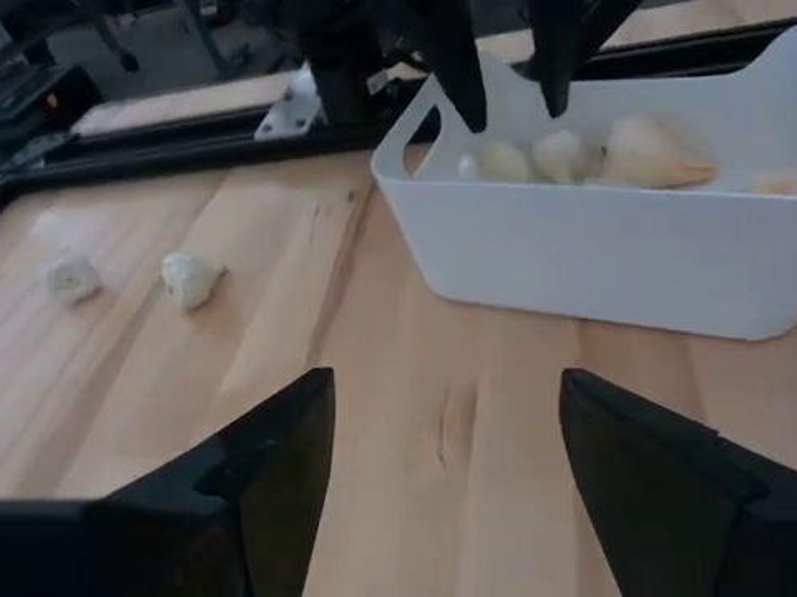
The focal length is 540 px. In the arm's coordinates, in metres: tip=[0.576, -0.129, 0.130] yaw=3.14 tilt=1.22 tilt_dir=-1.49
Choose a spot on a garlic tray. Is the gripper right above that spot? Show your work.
Garlic tray: pixel (651, 216)
Spot straight below the gripper: below the image
Error right in the image ≈ 0.075 m
Error up in the image ≈ 0.102 m
Image right, in the arm's axes = (cos(yaw), sin(yaw)) = (cos(3.14), sin(3.14)) = (-1.000, 0.002)
Image up, in the arm's axes = (-sin(yaw), cos(yaw)) = (-0.002, -1.000)
Move = error right * image right + error up * image up = 0.075 * (-1.000, 0.002) + 0.102 * (-0.002, -1.000) = (-0.075, -0.102) m
Goal = tip + move = (0.576, -0.129) + (-0.075, -0.102) = (0.501, -0.231) m
Distance to move = sqrt((-0.075)^2 + (-0.102)^2) = 0.127 m
Lined up (within 0.02 m)? 0.127 >= 0.02, so no
